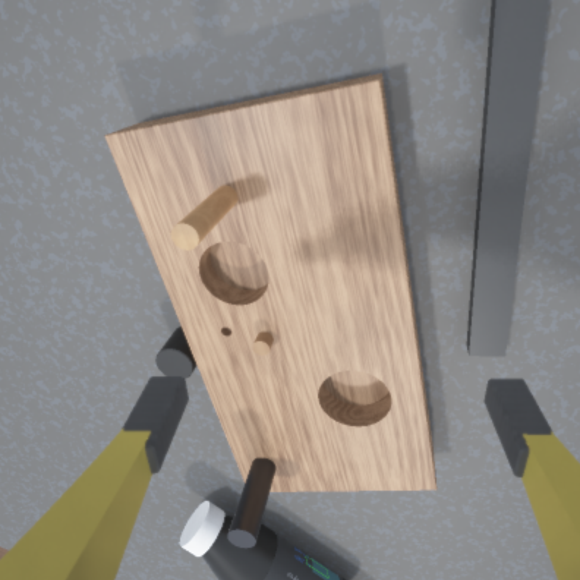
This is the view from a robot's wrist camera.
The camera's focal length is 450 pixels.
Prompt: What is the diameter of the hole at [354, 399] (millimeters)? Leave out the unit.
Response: 37

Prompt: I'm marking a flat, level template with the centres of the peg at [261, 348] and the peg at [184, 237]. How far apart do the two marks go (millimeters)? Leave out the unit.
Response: 72

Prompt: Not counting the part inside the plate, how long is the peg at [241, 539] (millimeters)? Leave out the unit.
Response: 43

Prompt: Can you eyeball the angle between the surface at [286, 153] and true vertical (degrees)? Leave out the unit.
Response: 90

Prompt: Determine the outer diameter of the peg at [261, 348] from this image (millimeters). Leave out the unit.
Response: 8

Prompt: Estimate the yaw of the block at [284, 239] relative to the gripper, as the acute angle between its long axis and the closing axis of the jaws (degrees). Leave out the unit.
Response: 79

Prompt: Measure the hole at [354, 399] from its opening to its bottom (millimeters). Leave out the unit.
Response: 16

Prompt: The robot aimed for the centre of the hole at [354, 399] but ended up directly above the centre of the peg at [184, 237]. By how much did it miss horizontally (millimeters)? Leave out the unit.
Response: 118

